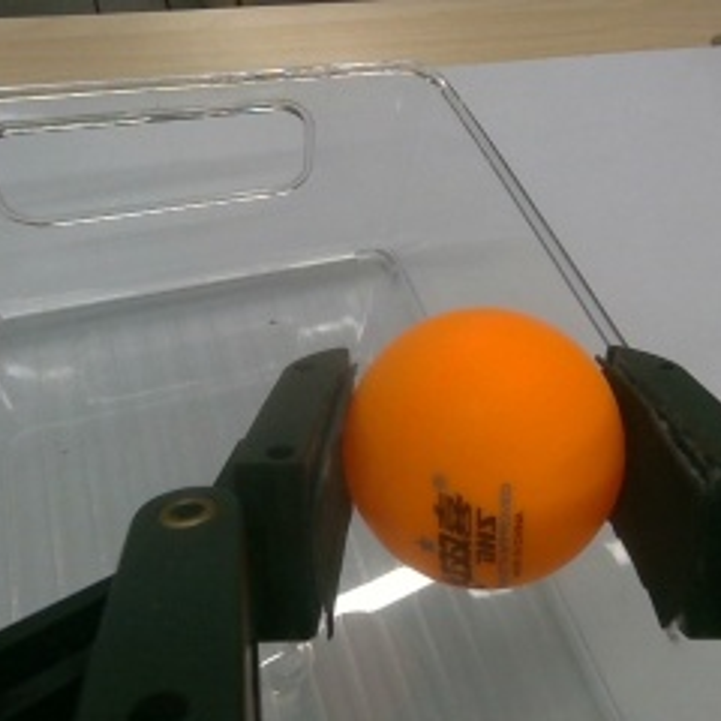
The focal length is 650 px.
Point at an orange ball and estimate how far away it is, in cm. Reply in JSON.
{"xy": [482, 428], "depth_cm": 7.1}
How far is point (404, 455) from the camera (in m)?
0.076
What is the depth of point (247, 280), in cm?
23.0
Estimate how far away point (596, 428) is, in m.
0.079
